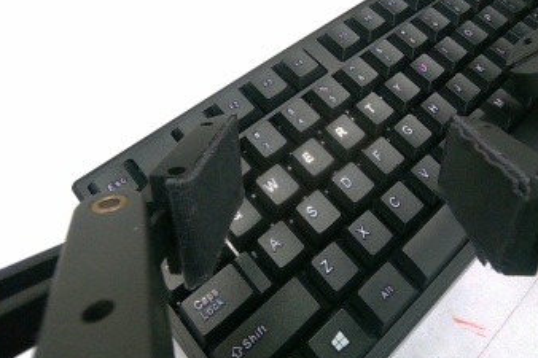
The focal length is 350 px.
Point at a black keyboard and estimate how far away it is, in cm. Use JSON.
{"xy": [349, 252], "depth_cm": 13.2}
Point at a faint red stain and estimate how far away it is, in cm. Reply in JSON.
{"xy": [473, 326], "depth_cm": 13.8}
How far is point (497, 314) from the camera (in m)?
0.141
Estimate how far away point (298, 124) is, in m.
0.149
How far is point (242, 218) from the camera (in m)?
0.131
